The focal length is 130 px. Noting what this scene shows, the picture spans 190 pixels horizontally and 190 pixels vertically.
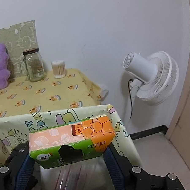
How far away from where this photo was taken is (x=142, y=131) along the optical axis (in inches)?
43.76

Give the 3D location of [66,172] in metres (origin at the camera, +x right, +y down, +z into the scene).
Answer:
(-0.034, 0.101, 0.146)

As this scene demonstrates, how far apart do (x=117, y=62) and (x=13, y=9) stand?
60.6 centimetres

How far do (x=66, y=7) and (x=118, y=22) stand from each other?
0.270m

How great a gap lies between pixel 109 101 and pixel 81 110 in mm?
664

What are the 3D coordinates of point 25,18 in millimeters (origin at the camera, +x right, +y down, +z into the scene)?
(-301, -379, 468)

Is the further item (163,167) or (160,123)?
(160,123)

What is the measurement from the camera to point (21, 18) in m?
0.464

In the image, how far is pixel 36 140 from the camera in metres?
0.089

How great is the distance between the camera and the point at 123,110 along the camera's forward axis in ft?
2.948

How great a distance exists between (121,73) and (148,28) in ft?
1.109

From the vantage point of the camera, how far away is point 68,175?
5.63 inches

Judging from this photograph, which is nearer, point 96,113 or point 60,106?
point 96,113

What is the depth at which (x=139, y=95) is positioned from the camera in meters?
0.632

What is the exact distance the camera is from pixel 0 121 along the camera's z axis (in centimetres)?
14.5

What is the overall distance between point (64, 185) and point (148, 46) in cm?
81.1

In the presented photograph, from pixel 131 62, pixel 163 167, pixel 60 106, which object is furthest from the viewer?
pixel 163 167

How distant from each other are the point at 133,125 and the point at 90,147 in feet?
3.290

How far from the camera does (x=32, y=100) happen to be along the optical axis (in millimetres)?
378

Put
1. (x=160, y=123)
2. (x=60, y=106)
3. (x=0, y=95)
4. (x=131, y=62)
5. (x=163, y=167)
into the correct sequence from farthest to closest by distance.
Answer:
(x=160, y=123) → (x=163, y=167) → (x=131, y=62) → (x=0, y=95) → (x=60, y=106)

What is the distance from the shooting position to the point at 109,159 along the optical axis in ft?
0.309

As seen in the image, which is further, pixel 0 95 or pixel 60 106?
pixel 0 95

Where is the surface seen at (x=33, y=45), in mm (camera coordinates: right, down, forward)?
(-283, -248, 547)
